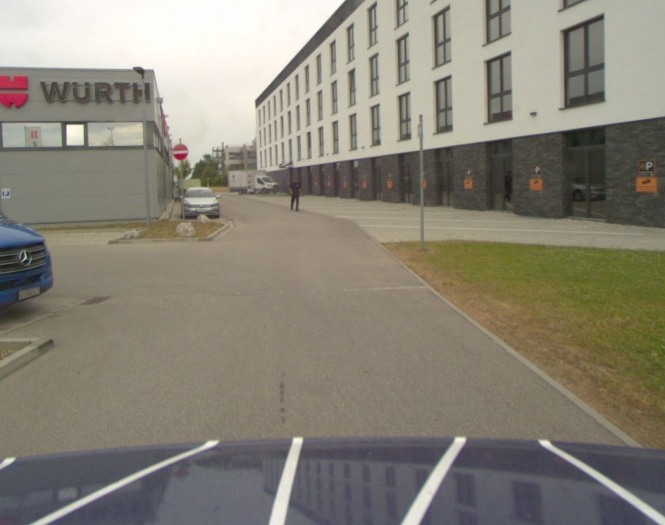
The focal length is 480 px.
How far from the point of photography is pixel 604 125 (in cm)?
1430

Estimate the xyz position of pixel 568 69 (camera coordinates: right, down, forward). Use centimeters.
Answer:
(759, -625, 1540)

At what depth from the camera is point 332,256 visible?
11246 millimetres

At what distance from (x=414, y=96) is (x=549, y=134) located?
33.1 feet

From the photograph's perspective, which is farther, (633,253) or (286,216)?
(286,216)

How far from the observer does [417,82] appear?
24413 mm

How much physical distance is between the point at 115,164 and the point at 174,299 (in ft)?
47.0

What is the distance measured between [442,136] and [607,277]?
16.0m

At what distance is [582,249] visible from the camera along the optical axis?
11041 mm

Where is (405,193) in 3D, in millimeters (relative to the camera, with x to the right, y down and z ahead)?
(4120, -4031, 27823)

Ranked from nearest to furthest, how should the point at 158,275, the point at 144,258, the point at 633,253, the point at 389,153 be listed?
the point at 158,275 → the point at 633,253 → the point at 144,258 → the point at 389,153

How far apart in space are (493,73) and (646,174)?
8081 mm

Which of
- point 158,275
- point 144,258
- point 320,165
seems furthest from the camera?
point 320,165

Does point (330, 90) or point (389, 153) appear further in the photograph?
point (330, 90)

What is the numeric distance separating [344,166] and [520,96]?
20.1m

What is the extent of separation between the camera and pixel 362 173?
3299 centimetres

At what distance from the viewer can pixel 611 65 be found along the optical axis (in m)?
13.7

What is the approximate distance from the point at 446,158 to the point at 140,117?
1433 centimetres

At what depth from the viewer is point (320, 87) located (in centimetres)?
4070

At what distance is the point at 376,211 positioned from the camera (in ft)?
78.1

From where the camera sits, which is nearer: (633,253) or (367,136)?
(633,253)

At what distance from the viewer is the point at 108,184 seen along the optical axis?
64.5 feet

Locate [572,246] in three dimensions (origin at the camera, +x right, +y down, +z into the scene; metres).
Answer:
(5.51, -0.44, 11.62)
